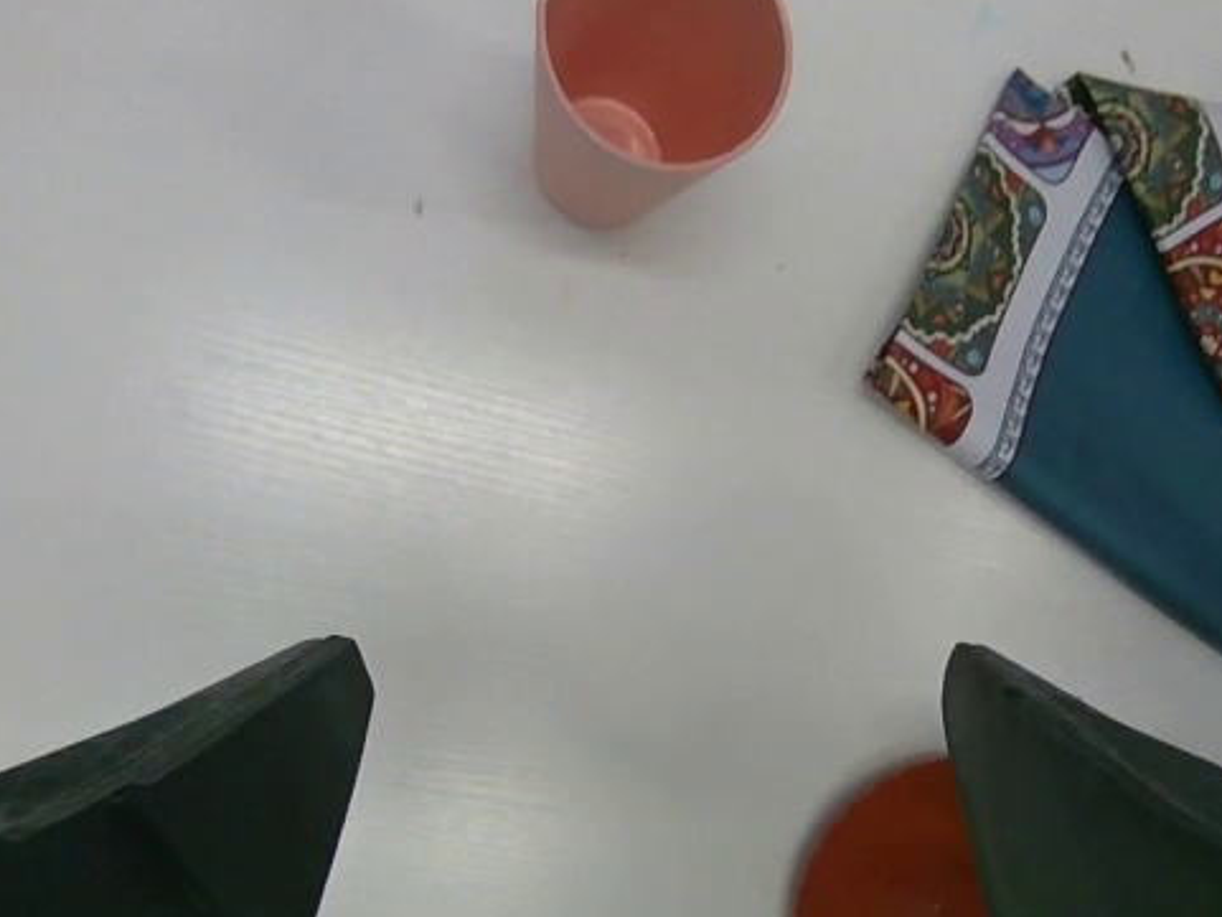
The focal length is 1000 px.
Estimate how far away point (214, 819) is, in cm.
10.4
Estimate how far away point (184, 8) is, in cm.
40.4
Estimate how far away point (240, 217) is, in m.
0.413
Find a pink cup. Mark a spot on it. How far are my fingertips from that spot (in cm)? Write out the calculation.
Where the fingertips would meet: pixel (651, 656), depth ≈ 15.0 cm
Pink cup: pixel (661, 29), depth ≈ 38.3 cm
Ahead = object depth - fingertip depth = 38.3 - 15.0 = 23.3 cm
Right of the fingertips ≈ -0.3 cm
Down from the fingertips ≈ -21.7 cm
Straight-line distance = √(ahead² + right² + down²) = √(23.3² + (-0.3)² + (-21.7)²) = 31.8 cm
